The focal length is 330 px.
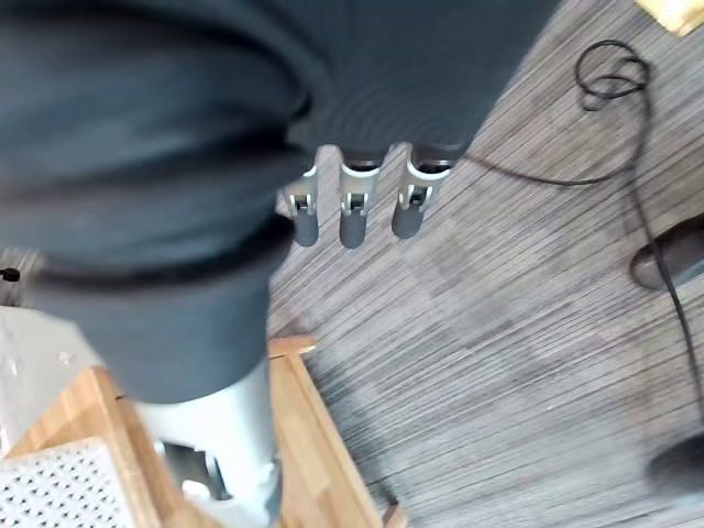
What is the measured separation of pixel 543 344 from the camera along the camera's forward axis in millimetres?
522

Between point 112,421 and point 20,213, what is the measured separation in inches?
14.36

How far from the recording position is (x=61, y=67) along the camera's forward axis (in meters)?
0.032

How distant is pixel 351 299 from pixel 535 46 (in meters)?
0.538

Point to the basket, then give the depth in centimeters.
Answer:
(55, 484), 26.6 centimeters

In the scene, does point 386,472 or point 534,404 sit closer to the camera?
point 534,404

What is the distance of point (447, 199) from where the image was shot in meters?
0.601

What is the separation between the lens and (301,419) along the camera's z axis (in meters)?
0.523

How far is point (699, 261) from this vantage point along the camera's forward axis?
1.396 feet

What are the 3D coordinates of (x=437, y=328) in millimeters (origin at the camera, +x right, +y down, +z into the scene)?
(174, 92, 607)

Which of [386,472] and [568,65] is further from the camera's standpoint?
[386,472]

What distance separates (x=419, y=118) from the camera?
5.8 centimetres

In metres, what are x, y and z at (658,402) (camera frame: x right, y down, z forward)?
(0.435, 0.170, 0.450)

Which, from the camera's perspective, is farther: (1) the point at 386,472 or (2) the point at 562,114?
(1) the point at 386,472

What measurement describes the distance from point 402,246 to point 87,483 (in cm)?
54.5

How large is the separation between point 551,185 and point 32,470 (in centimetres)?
69.7

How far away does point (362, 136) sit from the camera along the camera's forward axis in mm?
61

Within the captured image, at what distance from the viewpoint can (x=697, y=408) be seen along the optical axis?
0.427 metres
